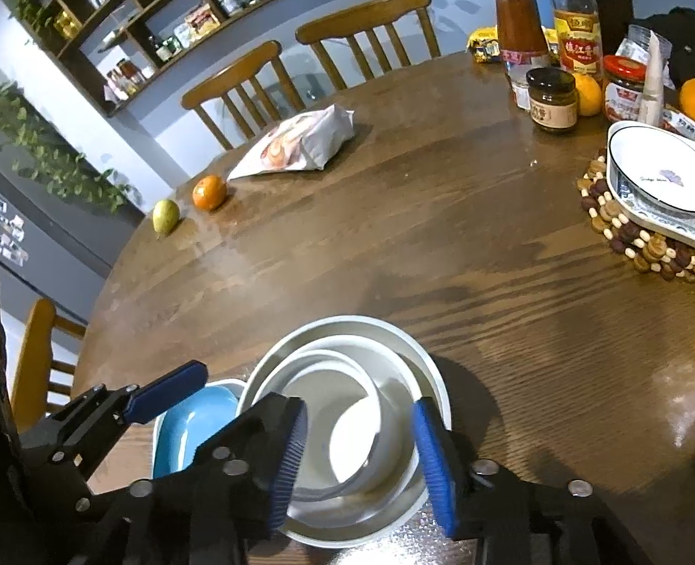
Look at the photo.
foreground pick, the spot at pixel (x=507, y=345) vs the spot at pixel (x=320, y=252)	the spot at pixel (x=507, y=345)
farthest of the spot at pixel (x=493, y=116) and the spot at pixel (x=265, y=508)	the spot at pixel (x=493, y=116)
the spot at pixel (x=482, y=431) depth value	18 centimeters
